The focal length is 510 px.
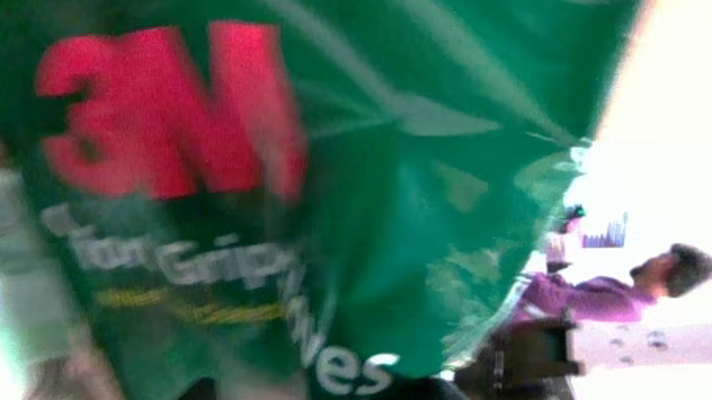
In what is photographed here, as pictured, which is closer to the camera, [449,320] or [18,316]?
[449,320]

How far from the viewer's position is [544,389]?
46.1cm

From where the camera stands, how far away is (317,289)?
0.261 ft

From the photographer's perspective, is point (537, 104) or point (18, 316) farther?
point (18, 316)

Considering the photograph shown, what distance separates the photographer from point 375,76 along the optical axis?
0.074m

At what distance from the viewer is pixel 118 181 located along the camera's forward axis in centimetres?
8.6

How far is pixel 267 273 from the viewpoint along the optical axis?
0.084 m

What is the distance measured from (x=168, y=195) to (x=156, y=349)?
0.031m

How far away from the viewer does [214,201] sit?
0.083 metres

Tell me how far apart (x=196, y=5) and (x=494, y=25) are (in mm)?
44

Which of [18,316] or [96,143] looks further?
[18,316]

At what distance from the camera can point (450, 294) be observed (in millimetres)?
78

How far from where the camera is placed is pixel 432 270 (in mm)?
77

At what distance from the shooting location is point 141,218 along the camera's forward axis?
0.086 m

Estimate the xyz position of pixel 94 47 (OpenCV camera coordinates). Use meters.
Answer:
(-0.044, -0.025, 0.082)

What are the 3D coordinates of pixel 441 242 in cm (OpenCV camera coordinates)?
(1.2, 0.6, 7.7)

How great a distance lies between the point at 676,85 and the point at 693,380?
3.395ft

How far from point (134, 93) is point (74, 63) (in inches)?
0.51

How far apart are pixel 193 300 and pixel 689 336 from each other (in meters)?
0.458

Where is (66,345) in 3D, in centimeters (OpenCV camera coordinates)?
(-9.4, 4.7, 15.6)

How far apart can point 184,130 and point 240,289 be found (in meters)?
0.028
